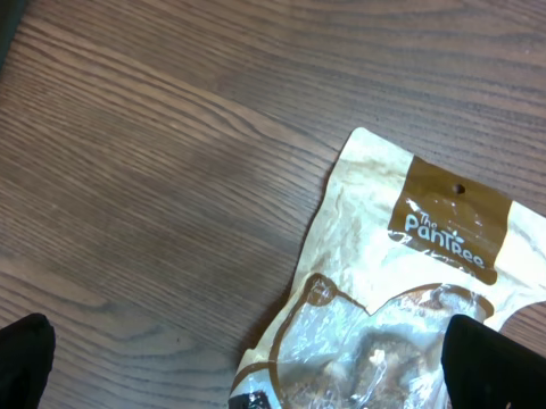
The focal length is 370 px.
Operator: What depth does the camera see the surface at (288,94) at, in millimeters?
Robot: Looks like 258 mm.
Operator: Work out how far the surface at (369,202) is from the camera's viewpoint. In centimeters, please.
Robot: 23.6 cm from the camera.
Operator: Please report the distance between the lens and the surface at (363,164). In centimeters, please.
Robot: Somewhere near 24.9 cm.
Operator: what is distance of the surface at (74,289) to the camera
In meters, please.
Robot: 0.254 m or so.
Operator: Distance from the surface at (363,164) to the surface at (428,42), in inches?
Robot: I get 3.8 in.
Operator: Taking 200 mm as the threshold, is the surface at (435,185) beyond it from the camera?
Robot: yes
